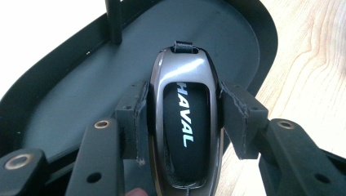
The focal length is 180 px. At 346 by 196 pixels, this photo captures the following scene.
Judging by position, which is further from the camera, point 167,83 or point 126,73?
point 126,73

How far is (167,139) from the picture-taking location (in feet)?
0.292

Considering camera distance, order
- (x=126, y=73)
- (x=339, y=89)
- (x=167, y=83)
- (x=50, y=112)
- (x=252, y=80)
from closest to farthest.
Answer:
(x=167, y=83), (x=50, y=112), (x=126, y=73), (x=252, y=80), (x=339, y=89)

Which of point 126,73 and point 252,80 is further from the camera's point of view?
point 252,80

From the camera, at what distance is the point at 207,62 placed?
94mm

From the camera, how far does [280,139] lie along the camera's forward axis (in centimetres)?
6.2

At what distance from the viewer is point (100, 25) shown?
0.533 feet

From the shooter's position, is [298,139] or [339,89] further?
[339,89]

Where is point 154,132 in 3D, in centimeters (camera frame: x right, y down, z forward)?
(-0.9, 1.7, 8.8)

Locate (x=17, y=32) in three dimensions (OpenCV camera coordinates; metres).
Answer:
(-0.147, -0.062, 0.167)

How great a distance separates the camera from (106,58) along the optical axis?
17.5 cm

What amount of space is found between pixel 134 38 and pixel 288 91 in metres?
0.187

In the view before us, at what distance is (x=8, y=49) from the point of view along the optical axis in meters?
0.160

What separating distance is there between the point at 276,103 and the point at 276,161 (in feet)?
0.513

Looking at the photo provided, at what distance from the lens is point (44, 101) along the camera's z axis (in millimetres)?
150

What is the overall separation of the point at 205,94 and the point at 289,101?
162 millimetres

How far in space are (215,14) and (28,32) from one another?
0.674 feet

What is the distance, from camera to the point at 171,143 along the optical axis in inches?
3.48

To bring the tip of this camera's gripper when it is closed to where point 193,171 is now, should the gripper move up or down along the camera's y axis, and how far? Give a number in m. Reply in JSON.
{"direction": "down", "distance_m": 0.041}

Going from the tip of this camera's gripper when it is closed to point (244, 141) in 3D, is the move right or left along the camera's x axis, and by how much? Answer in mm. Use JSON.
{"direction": "right", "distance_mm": 26}

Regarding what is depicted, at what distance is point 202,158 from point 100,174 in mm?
53

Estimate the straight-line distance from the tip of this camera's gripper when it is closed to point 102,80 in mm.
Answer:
93

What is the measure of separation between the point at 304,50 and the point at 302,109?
0.090 meters

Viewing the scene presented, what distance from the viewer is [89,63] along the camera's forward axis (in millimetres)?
170

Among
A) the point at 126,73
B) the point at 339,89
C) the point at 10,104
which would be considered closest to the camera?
the point at 10,104

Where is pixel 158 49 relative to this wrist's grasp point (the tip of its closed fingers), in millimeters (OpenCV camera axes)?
(-21, -48, 83)

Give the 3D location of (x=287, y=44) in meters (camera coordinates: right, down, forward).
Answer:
(0.154, -0.072, 0.236)
